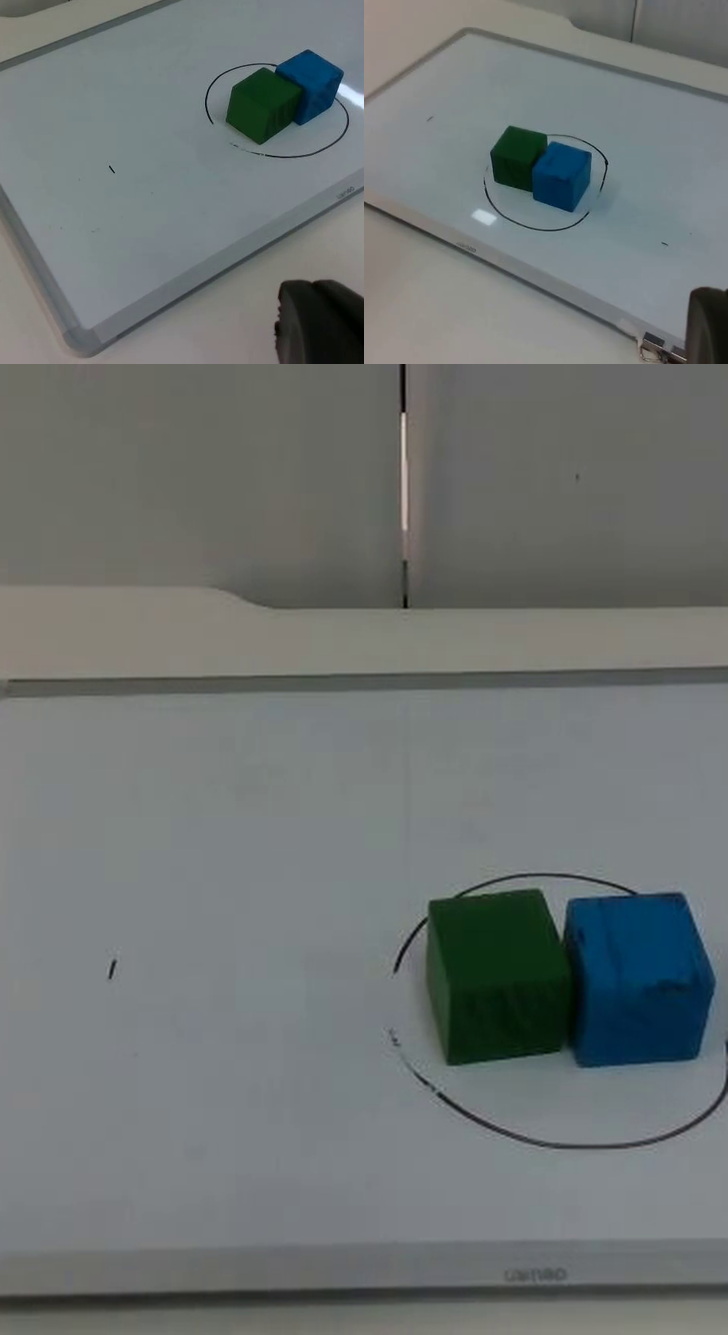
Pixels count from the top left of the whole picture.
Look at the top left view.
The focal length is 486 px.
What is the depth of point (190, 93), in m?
0.574
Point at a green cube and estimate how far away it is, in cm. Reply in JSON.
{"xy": [262, 105], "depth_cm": 48.1}
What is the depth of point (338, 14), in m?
0.661
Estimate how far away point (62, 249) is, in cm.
44.7
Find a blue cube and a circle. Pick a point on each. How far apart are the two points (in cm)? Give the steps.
Blue cube: at (313, 83), depth ≈ 49.5 cm
Circle: at (292, 152), depth ≈ 50.5 cm
Offset in the image plane ≈ 7.2 cm
Depth offset = 50.5 - 49.5 = 1.0 cm
Straight-line distance = sqrt(offset in the image plane^2 + depth offset^2) = sqrt(7.2^2 + 1.0^2) = 7.3 cm
